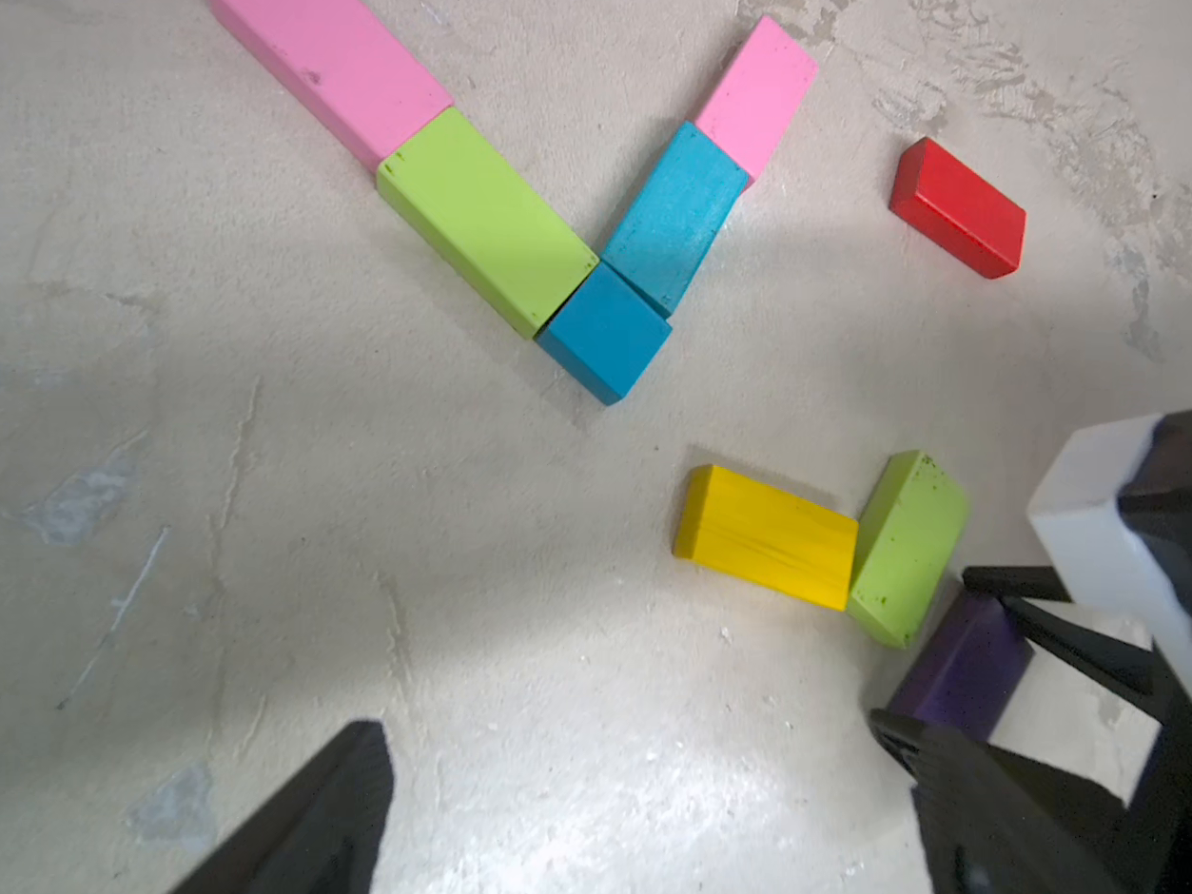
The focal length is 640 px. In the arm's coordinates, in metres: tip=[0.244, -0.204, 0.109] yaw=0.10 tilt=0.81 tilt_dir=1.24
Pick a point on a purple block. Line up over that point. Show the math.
Purple block: pixel (966, 672)
Going straight down, the gripper lands at: (527, 672)
Error right in the image: about 0.152 m
Error up in the image: about -0.008 m
Image right, in the arm's axes = (cos(yaw), sin(yaw)) = (cos(0.10), sin(0.10)) = (0.995, 0.100)
Image up, in the arm's axes = (-sin(yaw), cos(yaw)) = (-0.100, 0.995)
Move = error right * image right + error up * image up = 0.152 * (0.995, 0.100) + (-0.008) * (-0.100, 0.995) = (0.152, 0.007) m
Target = tip + move = (0.244, -0.204) + (0.152, 0.007) = (0.396, -0.197) m
Distance to move = sqrt(0.152^2 + 0.007^2) = 0.152 m
Lined up before the move (within 0.02 m)? 0.152 >= 0.02, so no
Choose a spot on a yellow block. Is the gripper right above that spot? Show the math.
Yellow block: pixel (756, 534)
Going straight down, the gripper lands at: (527, 672)
Error right in the image: about 0.068 m
Error up in the image: about 0.035 m
Image right, in the arm's axes = (cos(yaw), sin(yaw)) = (cos(0.10), sin(0.10)) = (0.995, 0.100)
Image up, in the arm's axes = (-sin(yaw), cos(yaw)) = (-0.100, 0.995)
Move = error right * image right + error up * image up = 0.068 * (0.995, 0.100) + 0.035 * (-0.100, 0.995) = (0.064, 0.042) m
Target = tip + move = (0.244, -0.204) + (0.064, 0.042) = (0.308, -0.162) m
Distance to move = sqrt(0.064^2 + 0.042^2) = 0.077 m
Lined up (within 0.02 m)? 0.077 >= 0.02, so no
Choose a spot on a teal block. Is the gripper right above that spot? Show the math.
Teal block: pixel (674, 221)
Going straight down, the gripper lands at: (527, 672)
Error right in the image: about 0.039 m
Error up in the image: about 0.130 m
Image right, in the arm's axes = (cos(yaw), sin(yaw)) = (cos(0.10), sin(0.10)) = (0.995, 0.100)
Image up, in the arm's axes = (-sin(yaw), cos(yaw)) = (-0.100, 0.995)
Move = error right * image right + error up * image up = 0.039 * (0.995, 0.100) + 0.130 * (-0.100, 0.995) = (0.026, 0.133) m
Target = tip + move = (0.244, -0.204) + (0.026, 0.133) = (0.270, -0.071) m
Distance to move = sqrt(0.026^2 + 0.133^2) = 0.136 m
Lined up (within 0.02 m)? 0.136 >= 0.02, so no
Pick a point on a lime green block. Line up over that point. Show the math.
Lime green block: pixel (452, 185)
Going straight down, the gripper lands at: (527, 672)
Error right in the image: about -0.031 m
Error up in the image: about 0.124 m
Image right, in the arm's axes = (cos(yaw), sin(yaw)) = (cos(0.10), sin(0.10)) = (0.995, 0.100)
Image up, in the arm's axes = (-sin(yaw), cos(yaw)) = (-0.100, 0.995)
Move = error right * image right + error up * image up = -0.031 * (0.995, 0.100) + 0.124 * (-0.100, 0.995) = (-0.043, 0.120) m
Target = tip + move = (0.244, -0.204) + (-0.043, 0.120) = (0.201, -0.084) m
Distance to move = sqrt((-0.043)^2 + 0.120^2) = 0.127 m
Lined up before the move (within 0.02 m)? 0.127 >= 0.02, so no
